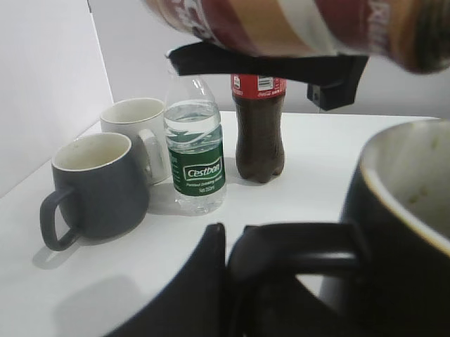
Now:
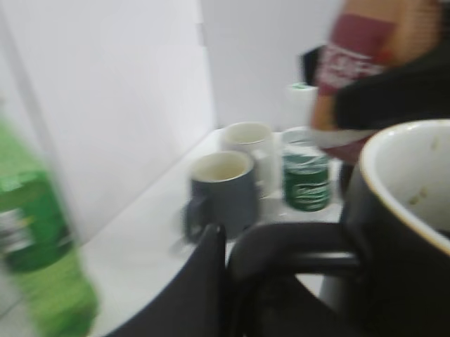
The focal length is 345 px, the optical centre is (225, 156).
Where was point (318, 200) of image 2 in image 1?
[211, 181]
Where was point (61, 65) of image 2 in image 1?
out of view
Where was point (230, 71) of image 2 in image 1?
[122, 43]
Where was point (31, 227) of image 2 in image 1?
out of view
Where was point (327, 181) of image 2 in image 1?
[221, 159]
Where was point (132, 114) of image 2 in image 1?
out of view
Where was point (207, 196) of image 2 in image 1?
[73, 189]
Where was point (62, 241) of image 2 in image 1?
out of view
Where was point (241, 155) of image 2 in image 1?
[119, 136]
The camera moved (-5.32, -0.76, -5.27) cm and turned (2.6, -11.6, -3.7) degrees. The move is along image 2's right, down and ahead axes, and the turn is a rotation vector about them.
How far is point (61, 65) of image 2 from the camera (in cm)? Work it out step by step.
Match in image 1: out of view, so can't triangulate
Depth: about 40.6 cm
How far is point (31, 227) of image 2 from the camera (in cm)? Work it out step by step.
Match in image 1: out of view, so can't triangulate
Depth: about 26.1 cm
